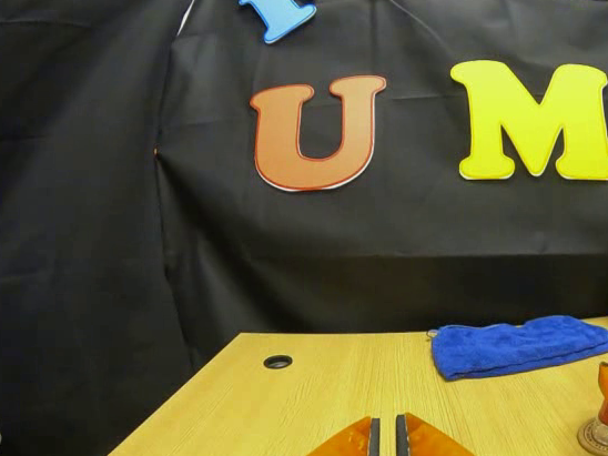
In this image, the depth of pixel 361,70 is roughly 720 mm.
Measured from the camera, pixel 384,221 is 674 mm away.
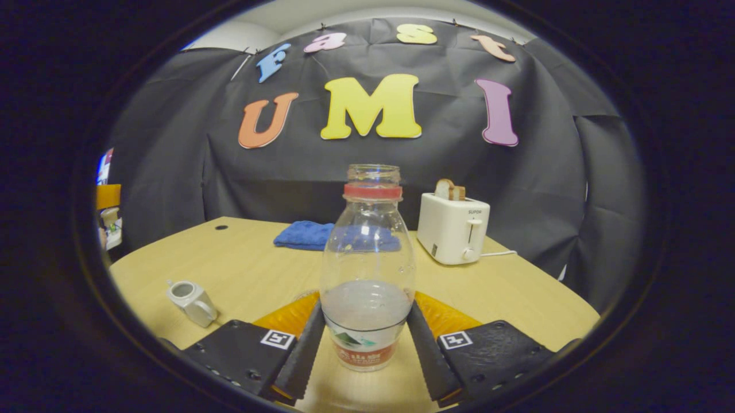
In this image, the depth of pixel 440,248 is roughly 405 mm.
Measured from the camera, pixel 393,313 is 95 mm away.
